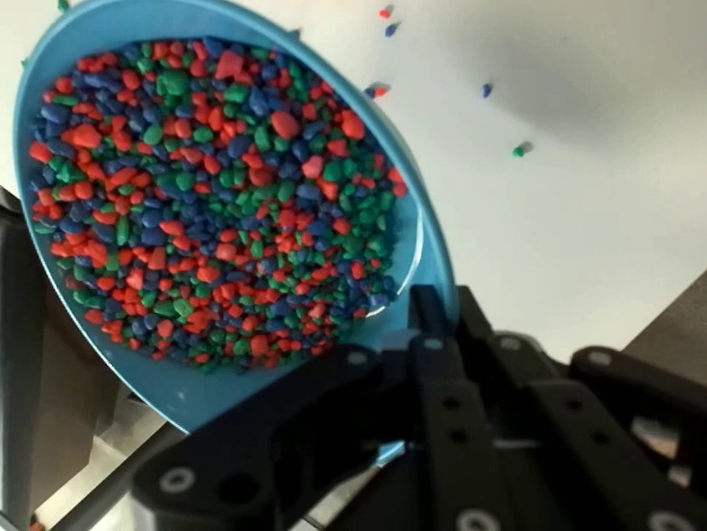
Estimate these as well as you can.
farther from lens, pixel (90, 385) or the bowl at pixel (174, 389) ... pixel (90, 385)
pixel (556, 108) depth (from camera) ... 10.3 inches
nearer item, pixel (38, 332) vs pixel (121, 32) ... pixel (121, 32)
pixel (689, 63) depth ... 9.2 inches
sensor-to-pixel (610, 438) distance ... 3.5 inches
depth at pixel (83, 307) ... 8.5 inches
